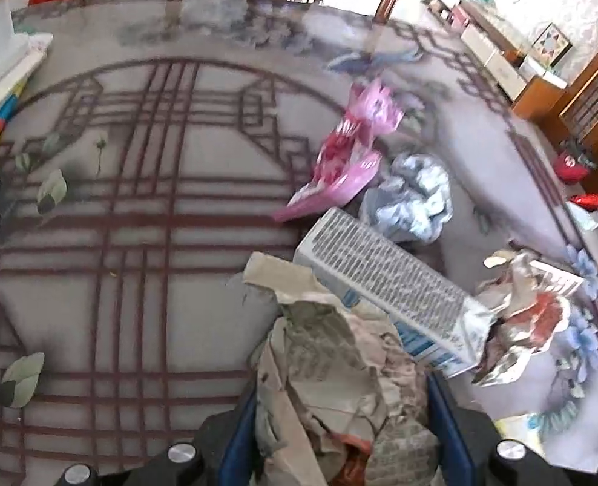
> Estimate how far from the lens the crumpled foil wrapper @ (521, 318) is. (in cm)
Depth: 19.8 cm.
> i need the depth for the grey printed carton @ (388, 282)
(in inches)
Maybe 7.2 in.
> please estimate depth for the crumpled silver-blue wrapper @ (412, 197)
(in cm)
Roughly 22.6 cm.
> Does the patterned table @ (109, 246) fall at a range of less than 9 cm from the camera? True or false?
false
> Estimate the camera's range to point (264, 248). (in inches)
Maybe 9.5 in.
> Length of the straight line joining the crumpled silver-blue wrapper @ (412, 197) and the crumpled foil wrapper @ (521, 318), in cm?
Roughly 10.4 cm in a straight line.
